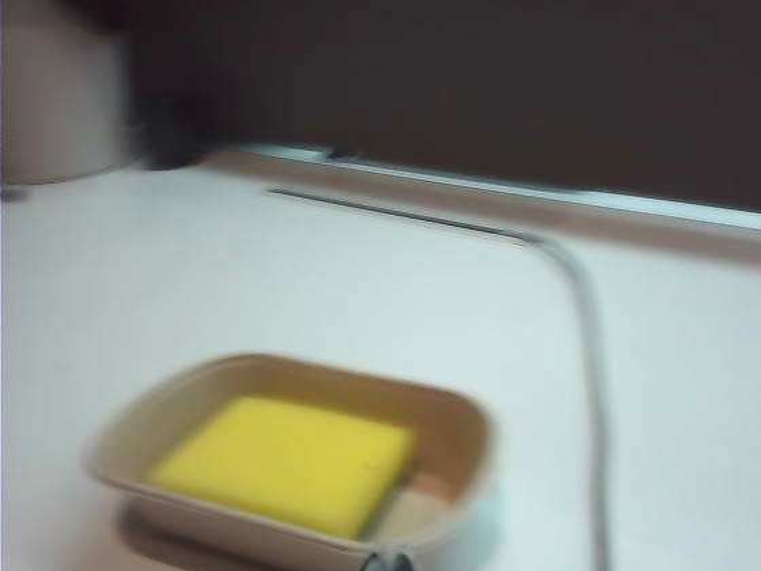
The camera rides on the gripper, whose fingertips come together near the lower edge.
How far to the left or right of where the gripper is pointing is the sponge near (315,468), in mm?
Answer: left: 53 millimetres
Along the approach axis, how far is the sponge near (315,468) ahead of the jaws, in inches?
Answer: 5.8 inches
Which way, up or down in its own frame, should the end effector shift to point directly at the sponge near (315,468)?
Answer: down
